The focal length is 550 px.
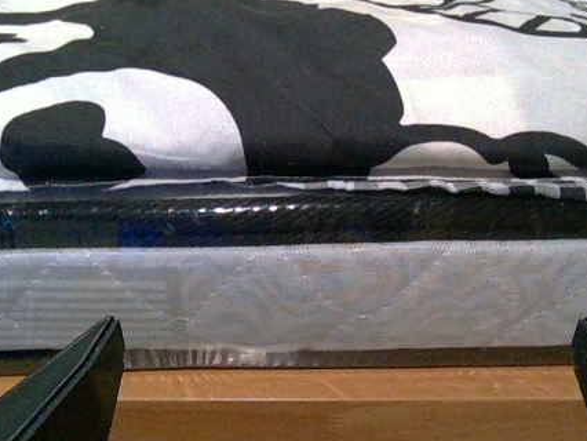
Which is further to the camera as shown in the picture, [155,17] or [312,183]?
[155,17]

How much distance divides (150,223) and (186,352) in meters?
0.06

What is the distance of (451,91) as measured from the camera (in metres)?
0.23

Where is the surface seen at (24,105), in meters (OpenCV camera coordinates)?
(-0.109, -0.047, 0.221)

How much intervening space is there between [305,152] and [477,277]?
0.09 m

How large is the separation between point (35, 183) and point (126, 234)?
0.140ft

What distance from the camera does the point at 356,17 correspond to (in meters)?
0.31

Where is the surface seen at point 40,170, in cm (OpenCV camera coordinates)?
(-9.8, -2.0, 21.2)

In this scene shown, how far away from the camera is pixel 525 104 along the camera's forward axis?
0.744ft

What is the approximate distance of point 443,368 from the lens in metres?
0.23

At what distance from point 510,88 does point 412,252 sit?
8.6cm

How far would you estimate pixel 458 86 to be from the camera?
236mm

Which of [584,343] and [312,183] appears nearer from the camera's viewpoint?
[584,343]

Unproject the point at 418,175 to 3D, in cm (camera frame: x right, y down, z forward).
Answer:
(5.0, -1.8, 21.9)

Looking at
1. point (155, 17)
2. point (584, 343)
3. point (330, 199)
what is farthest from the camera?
point (155, 17)

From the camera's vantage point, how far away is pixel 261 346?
0.767 ft

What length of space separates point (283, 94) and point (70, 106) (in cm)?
8.7

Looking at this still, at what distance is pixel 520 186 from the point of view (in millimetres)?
208

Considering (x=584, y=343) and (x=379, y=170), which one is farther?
(x=379, y=170)

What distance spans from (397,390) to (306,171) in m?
0.10

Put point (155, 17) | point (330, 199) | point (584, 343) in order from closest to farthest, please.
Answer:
point (584, 343), point (330, 199), point (155, 17)

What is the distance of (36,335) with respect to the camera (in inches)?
8.81

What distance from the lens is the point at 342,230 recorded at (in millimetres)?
214
